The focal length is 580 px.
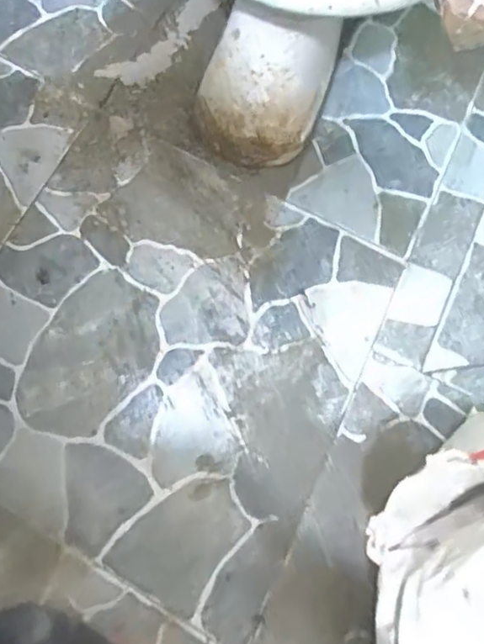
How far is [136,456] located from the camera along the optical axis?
0.601 m

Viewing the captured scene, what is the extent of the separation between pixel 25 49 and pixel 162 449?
47.8 cm

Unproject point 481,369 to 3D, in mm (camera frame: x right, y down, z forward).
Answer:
(236, 39, 638)

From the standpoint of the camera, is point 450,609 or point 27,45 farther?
point 27,45

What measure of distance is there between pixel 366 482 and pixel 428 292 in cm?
19.7

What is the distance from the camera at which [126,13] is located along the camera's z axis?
662 millimetres

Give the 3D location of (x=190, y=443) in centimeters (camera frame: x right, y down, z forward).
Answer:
(-5.2, 11.0, 60.8)

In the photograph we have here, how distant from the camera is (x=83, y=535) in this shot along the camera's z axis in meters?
0.590

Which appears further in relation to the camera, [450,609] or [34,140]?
[34,140]

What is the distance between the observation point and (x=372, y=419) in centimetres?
62.7

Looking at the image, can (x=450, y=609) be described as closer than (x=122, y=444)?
Yes

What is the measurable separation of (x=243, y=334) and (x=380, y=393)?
0.145m

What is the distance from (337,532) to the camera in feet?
2.010

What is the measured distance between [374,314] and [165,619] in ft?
1.112

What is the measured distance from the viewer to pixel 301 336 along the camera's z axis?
2.063 ft

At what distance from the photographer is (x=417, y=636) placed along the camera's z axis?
0.455 m

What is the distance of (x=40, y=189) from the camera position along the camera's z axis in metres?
0.622

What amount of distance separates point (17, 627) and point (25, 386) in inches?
8.40

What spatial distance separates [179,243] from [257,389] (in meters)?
0.169

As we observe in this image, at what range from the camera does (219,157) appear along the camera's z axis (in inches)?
25.11

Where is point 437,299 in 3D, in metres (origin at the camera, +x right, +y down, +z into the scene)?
(0.203, -0.030, 0.647)
